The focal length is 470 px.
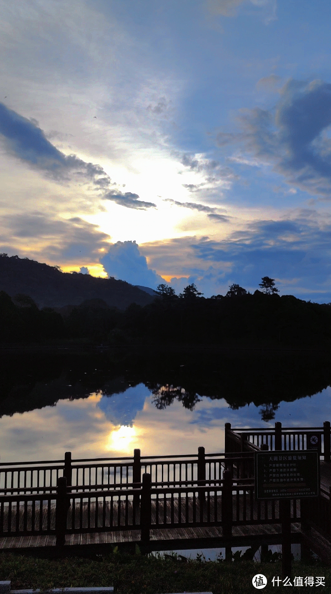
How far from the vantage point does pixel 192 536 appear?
33.4 feet

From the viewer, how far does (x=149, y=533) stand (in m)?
10.2

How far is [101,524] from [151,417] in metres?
28.4

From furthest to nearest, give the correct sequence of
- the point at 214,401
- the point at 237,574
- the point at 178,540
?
the point at 214,401, the point at 178,540, the point at 237,574

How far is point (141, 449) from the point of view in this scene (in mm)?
27203

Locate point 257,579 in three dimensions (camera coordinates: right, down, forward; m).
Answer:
(1.47, 4.52, 7.58)

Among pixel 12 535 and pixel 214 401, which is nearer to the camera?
pixel 12 535

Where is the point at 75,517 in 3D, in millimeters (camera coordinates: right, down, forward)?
(-2088, 5131, 11031)

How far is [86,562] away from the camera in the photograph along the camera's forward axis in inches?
346

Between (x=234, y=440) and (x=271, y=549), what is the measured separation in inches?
135

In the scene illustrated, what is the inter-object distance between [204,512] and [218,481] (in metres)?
1.98

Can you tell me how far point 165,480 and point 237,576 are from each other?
545 inches

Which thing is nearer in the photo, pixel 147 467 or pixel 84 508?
pixel 84 508

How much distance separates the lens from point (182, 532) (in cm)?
1043

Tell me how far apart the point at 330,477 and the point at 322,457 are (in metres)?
4.14

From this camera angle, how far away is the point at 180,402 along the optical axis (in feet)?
153

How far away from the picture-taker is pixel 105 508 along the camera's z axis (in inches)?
389

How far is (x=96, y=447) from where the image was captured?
2691 centimetres

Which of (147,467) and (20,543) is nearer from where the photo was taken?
(20,543)

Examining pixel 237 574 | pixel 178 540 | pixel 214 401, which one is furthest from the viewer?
pixel 214 401

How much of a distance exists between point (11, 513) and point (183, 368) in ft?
215

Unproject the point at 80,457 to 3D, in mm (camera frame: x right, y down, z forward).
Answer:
(-4395, 8299, 24484)

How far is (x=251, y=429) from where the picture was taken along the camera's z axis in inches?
640
